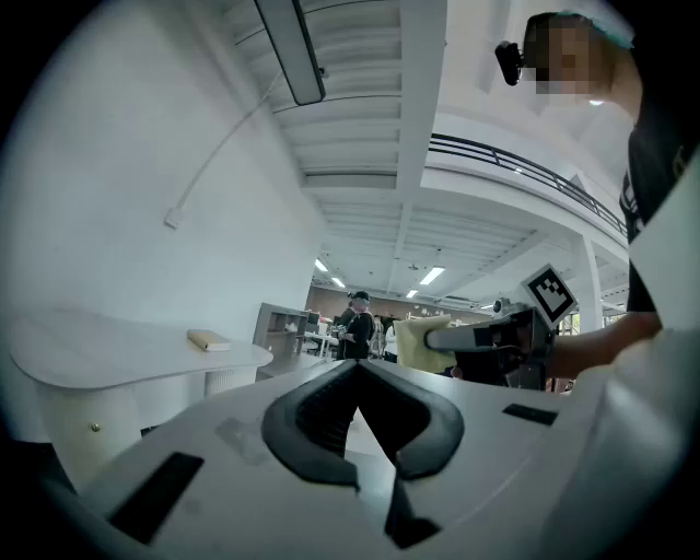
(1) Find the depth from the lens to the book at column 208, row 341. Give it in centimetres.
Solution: 61.0 cm.
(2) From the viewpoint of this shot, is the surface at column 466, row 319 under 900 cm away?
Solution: Yep
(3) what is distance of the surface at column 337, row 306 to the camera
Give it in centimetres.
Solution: Roughly 465.9 cm from the viewpoint.
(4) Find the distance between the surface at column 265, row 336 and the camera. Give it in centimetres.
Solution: Estimated at 138.2 cm.
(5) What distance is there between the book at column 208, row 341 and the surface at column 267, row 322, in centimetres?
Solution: It's about 81.3 cm.
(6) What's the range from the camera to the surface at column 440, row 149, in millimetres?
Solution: 1251 mm.
